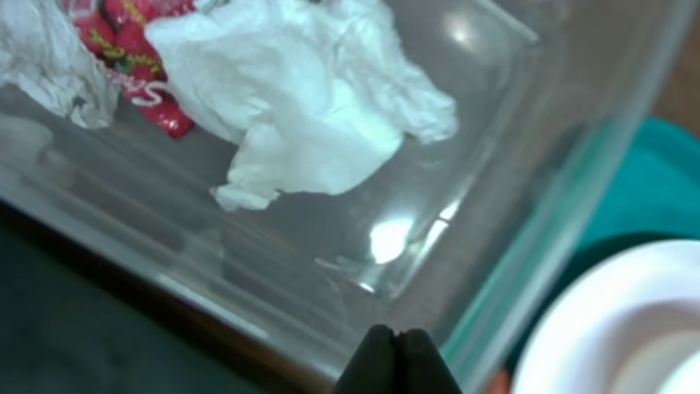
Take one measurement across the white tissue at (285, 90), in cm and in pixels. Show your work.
True span ≈ 9.3 cm
Edge pixels: (202, 127), (398, 42)
Span in the image = √((398 - 202)² + (127 - 42)²) = 214 px
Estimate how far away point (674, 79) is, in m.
0.28
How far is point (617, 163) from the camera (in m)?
0.27
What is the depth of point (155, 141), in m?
0.24
